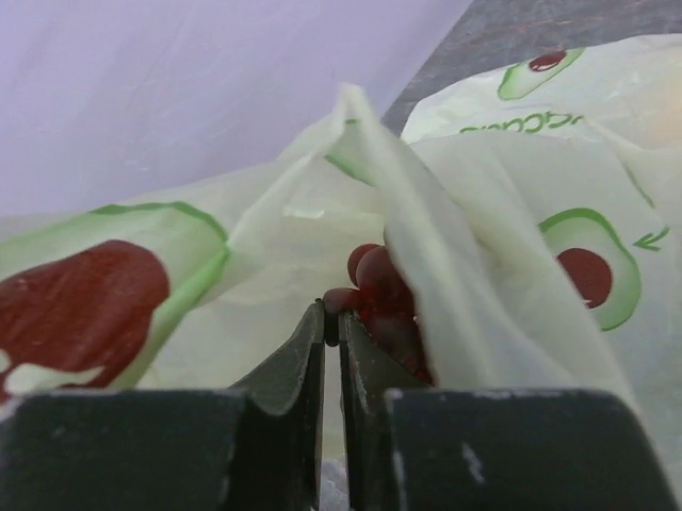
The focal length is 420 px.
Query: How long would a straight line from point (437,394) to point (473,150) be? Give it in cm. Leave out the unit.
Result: 20
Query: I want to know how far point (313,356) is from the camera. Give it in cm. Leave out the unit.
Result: 10
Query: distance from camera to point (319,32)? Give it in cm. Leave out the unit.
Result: 48
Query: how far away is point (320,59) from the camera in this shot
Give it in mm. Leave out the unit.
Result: 496
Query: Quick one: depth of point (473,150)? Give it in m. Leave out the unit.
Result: 0.21
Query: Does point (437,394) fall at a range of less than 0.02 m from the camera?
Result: no
